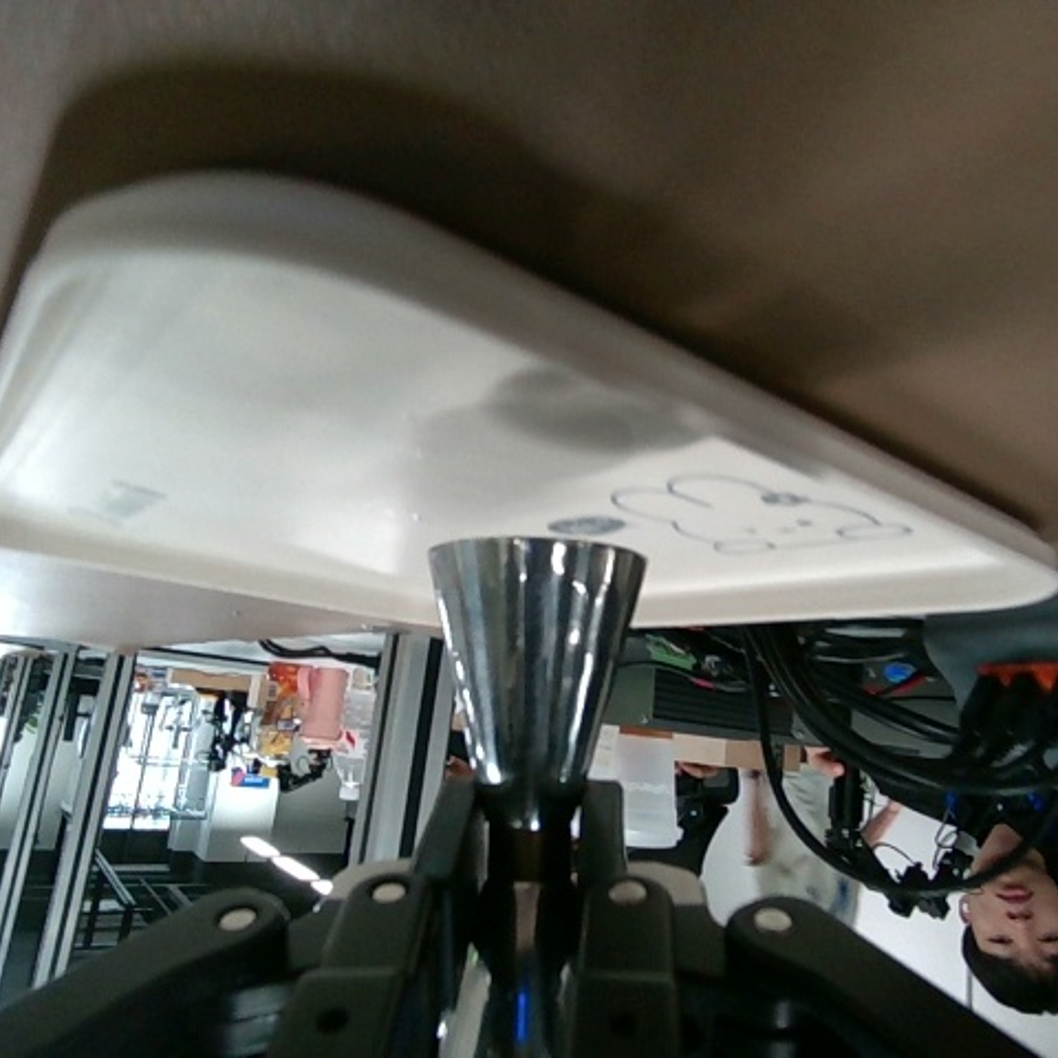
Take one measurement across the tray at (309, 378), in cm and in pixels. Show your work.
Physical size ≈ 20.3 cm
Opposite edges: (6, 334), (1051, 557)
Size in the image = √((1051 − 6)² + (557 − 334)²) = 1069 px
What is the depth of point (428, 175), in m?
0.095
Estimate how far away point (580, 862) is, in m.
0.131
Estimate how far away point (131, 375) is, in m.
0.155
